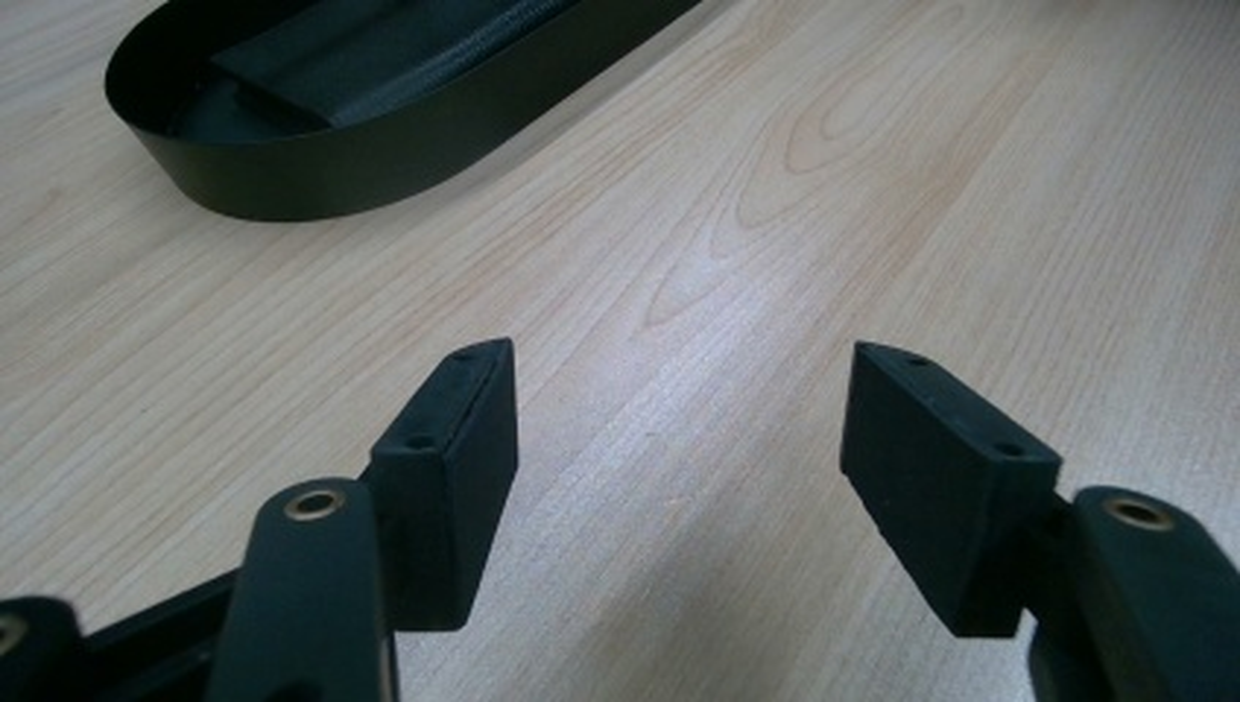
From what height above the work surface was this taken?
Approximately 13.3 cm
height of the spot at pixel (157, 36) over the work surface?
Approximately 2.8 cm
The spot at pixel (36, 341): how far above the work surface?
Approximately 0.0 cm
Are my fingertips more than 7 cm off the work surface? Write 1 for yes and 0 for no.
0
